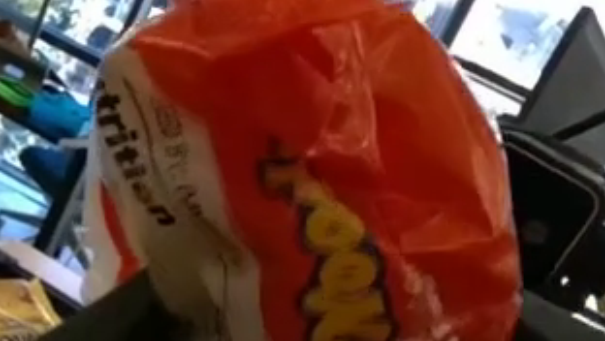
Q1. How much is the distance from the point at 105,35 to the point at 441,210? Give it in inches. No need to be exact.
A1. 152in.

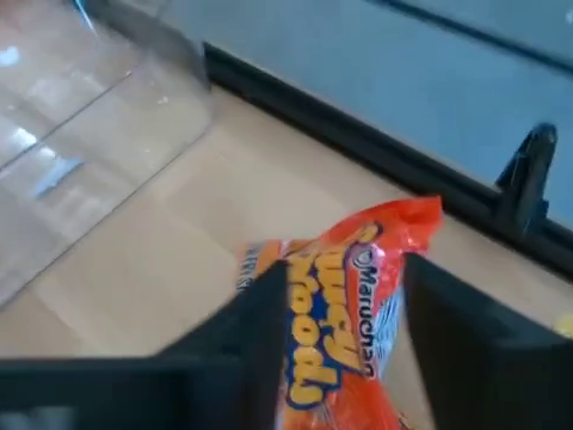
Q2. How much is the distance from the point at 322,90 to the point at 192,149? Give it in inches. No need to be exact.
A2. 4in.

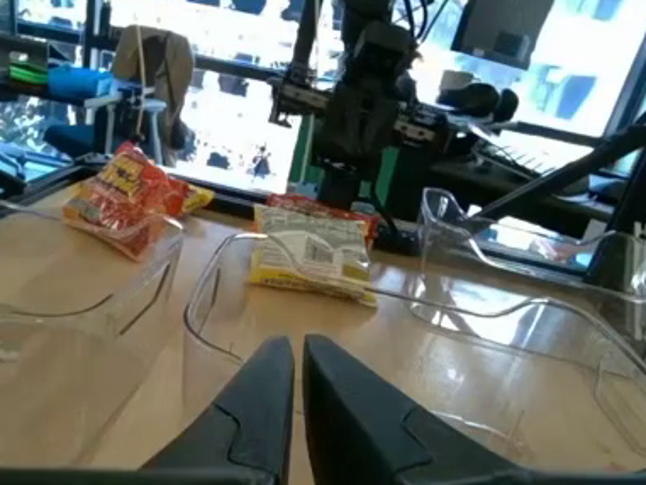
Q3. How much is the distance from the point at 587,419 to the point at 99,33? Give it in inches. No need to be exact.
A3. 140in.

